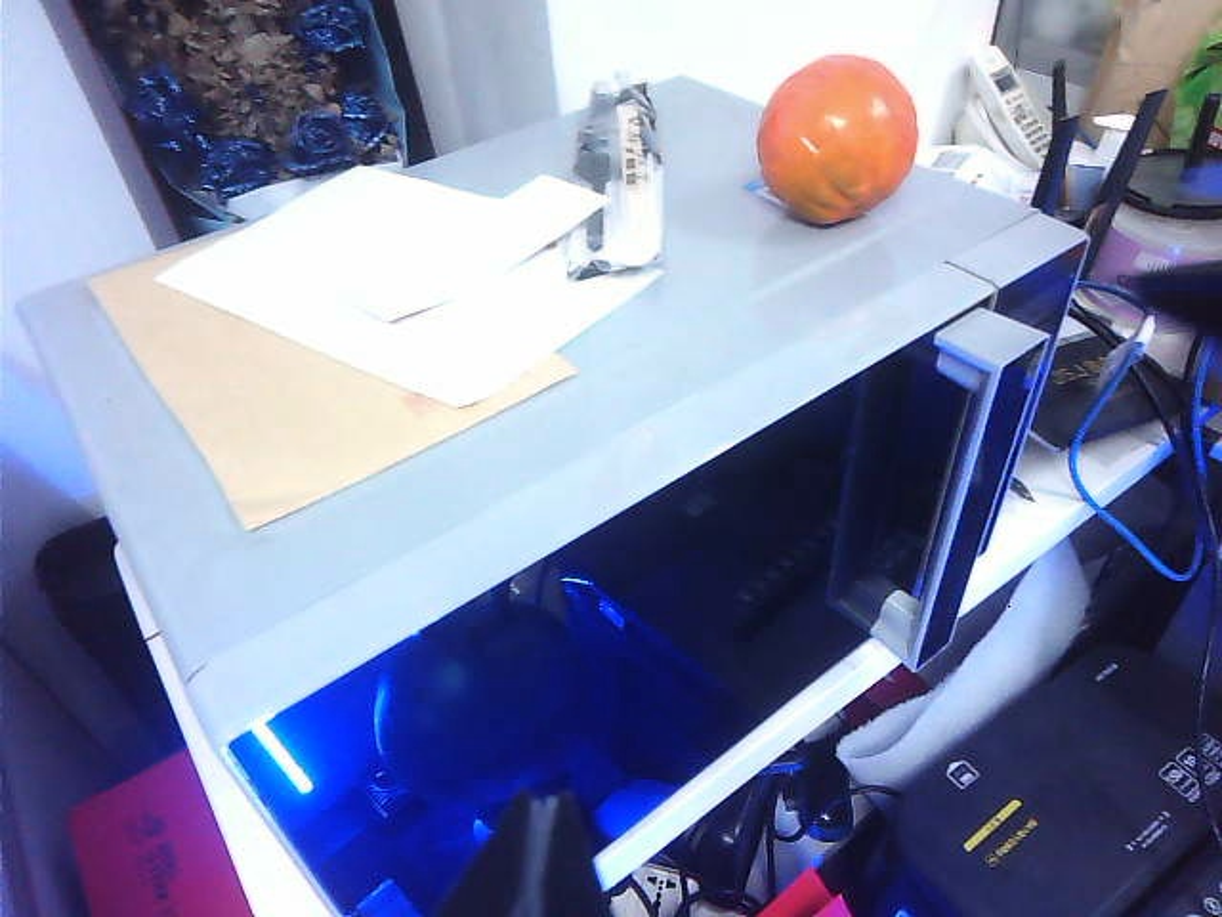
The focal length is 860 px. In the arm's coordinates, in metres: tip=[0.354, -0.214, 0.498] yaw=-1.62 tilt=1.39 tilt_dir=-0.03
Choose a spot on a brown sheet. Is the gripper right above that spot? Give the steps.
Brown sheet: at (289, 423)
Going straight down, the gripper lands: below the picture
Error right in the picture: about -0.139 m
Error up in the picture: about 0.227 m
Picture right, in the arm's axes = (cos(yaw), sin(yaw)) = (cos(-1.62), sin(-1.62)) = (-0.049, -0.999)
Picture up, in the arm's axes = (-sin(yaw), cos(yaw)) = (0.999, -0.049)
Move = error right * picture right + error up * picture up = -0.139 * (-0.049, -0.999) + 0.227 * (0.999, -0.049) = (0.234, 0.128) m
New position = tip + move = (0.354, -0.214) + (0.234, 0.128) = (0.588, -0.086) m
Length of the move = sqrt(0.234^2 + 0.128^2) = 0.267 m
Lined up (within 0.02 m)? 0.267 >= 0.02, so no
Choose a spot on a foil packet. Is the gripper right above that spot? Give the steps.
Foil packet: at (621, 182)
Going straight down, the gripper lands: below the picture
Error right in the picture: about -0.008 m
Error up in the picture: about 0.414 m
Picture right, in the arm's axes = (cos(yaw), sin(yaw)) = (cos(-1.62), sin(-1.62)) = (-0.049, -0.999)
Picture up, in the arm's axes = (-sin(yaw), cos(yaw)) = (0.999, -0.049)
Move = error right * picture right + error up * picture up = -0.008 * (-0.049, -0.999) + 0.414 * (0.999, -0.049) = (0.414, -0.012) m
New position = tip + move = (0.354, -0.214) + (0.414, -0.012) = (0.768, -0.226) m
Length of the move = sqrt(0.414^2 + (-0.012)^2) = 0.414 m
Lined up (within 0.02 m)? 0.414 >= 0.02, so no
